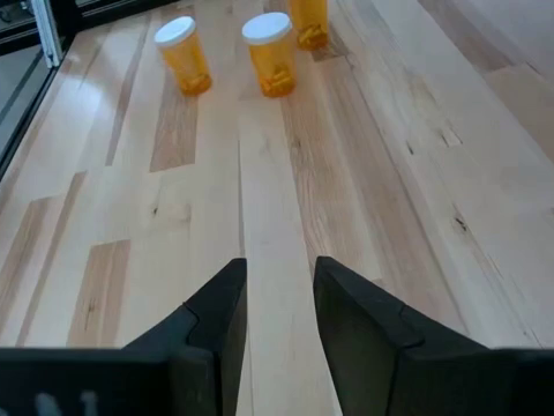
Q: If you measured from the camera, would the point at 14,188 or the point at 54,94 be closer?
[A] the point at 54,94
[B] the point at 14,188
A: B
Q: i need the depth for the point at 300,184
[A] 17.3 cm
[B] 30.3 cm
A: B
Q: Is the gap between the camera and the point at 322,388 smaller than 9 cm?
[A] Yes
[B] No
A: B
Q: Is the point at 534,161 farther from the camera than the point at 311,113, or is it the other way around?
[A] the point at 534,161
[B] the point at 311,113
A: B
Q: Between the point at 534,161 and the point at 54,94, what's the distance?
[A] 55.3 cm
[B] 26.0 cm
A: A
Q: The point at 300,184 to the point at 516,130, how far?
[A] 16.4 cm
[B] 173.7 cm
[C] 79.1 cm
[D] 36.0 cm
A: A
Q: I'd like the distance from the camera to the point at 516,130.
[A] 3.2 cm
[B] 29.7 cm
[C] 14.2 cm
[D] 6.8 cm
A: B
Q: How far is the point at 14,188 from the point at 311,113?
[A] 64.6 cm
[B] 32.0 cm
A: B
